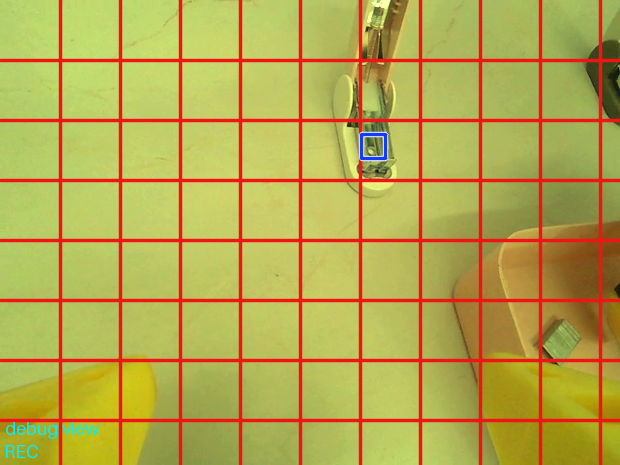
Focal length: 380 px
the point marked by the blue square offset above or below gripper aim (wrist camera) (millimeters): up 26
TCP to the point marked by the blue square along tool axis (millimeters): 127
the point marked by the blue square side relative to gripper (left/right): right
